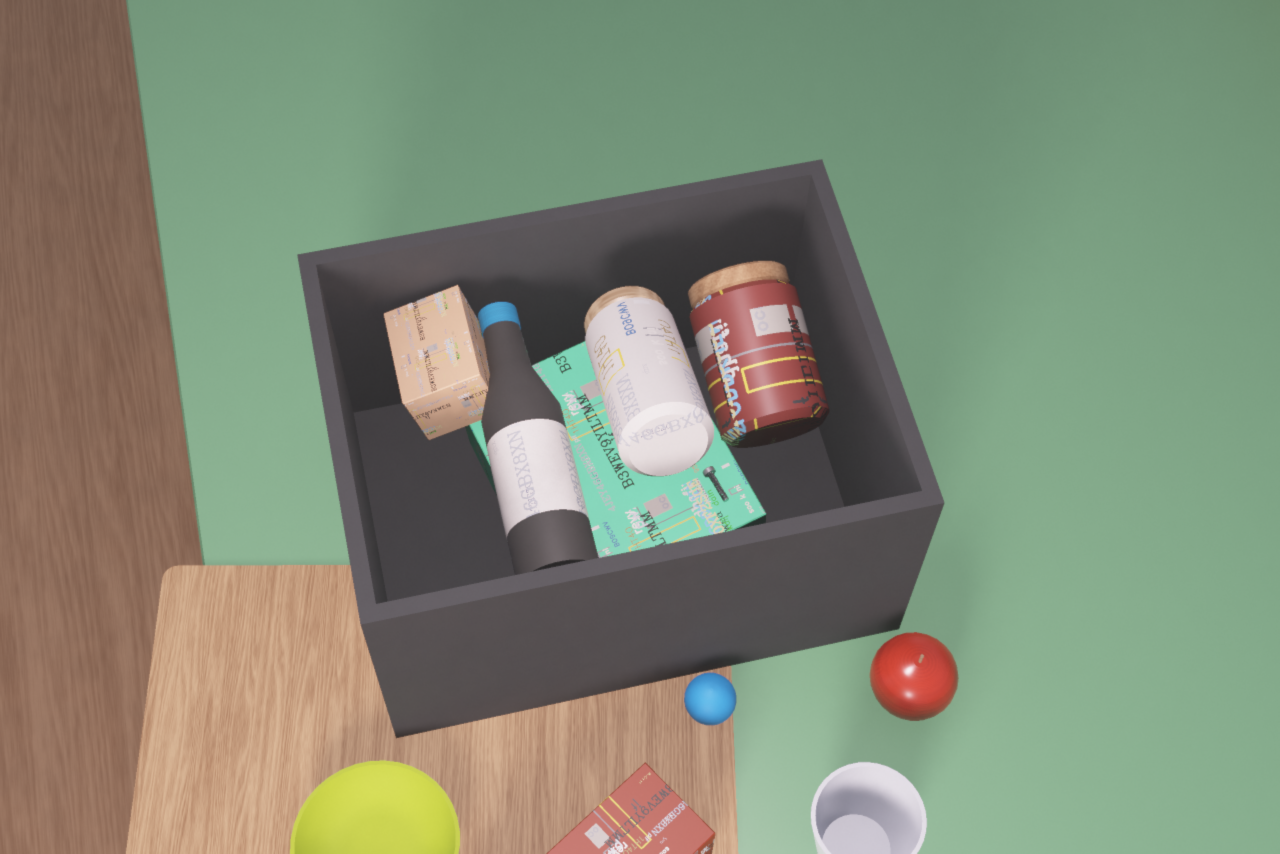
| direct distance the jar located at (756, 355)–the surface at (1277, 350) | 0.52m |
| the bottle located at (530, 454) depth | 1.26m |
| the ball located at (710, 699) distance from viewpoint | 1.33m |
